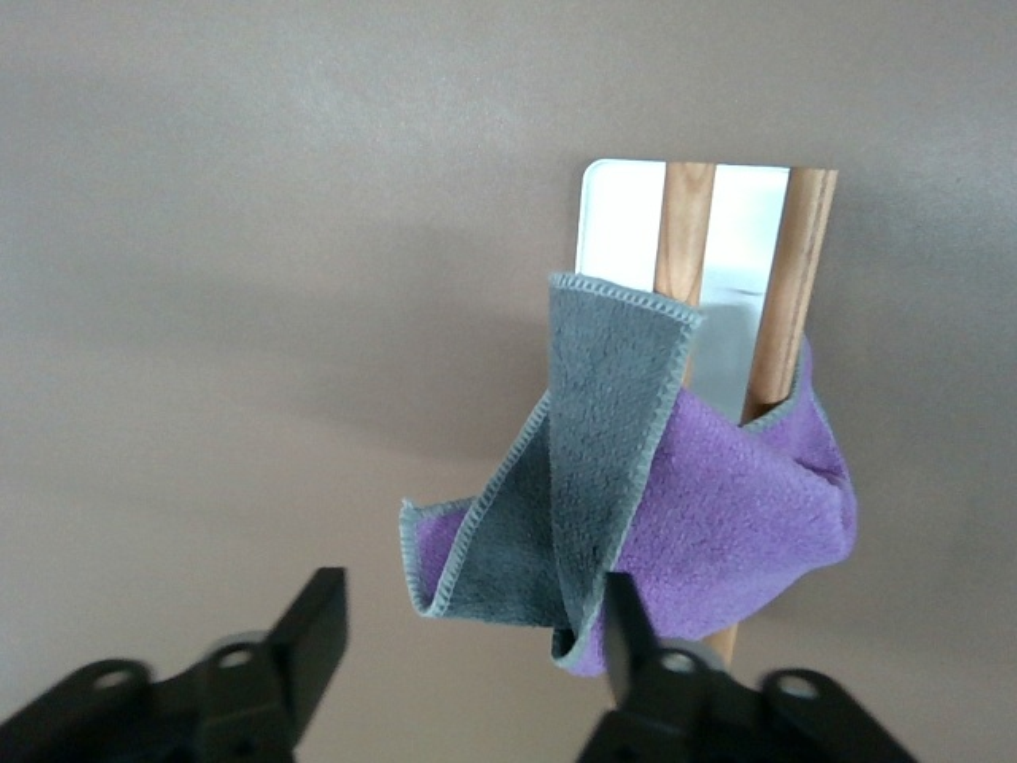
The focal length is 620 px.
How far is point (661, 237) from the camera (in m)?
0.189
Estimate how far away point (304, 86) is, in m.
0.308
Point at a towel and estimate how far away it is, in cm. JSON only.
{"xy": [623, 476], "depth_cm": 18.4}
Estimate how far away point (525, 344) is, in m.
0.338
